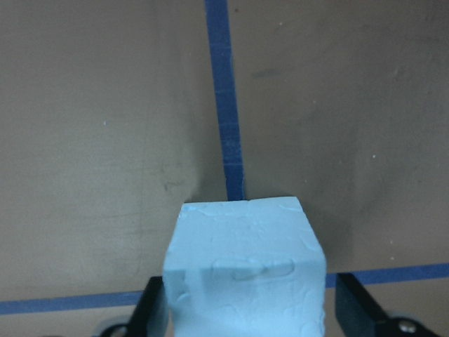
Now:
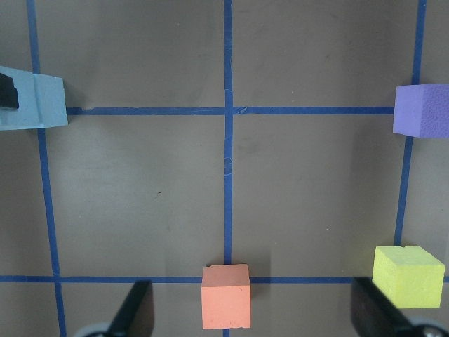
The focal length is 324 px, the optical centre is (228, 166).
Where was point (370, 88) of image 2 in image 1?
out of view
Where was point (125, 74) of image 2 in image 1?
[6, 241]
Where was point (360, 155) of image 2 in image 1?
out of view
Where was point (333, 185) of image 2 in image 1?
out of view
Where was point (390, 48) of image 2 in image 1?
out of view
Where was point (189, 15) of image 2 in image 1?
[125, 97]
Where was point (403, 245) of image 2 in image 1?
out of view
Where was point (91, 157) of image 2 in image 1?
out of view
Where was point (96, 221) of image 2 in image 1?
out of view
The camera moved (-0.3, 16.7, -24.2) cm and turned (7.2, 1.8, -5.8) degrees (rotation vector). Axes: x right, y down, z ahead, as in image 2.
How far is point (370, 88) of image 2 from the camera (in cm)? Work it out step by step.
Same point in image 1: out of view, so can't triangulate
Estimated depth ≈ 41.4 cm
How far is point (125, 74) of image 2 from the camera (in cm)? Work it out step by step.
Same point in image 1: (6, 241)
Lens distortion: small
With the camera's turn undone = (6, 241) rotated by (-7.2, -1.8, 5.8) degrees = (-26, 263)
Disparity in y = 263 - 74 = 189 px
Pixels from centre = 263 - 166 = 97 px
Depth = (focal length · move down - pixels from centre · move ahead) / disparity = (324 · 16.7 - 97 · (-24.2)) / 189 = (5410.8 - (-2347.4)) / 189 = 7758.2 / 189 = 41.0 cm
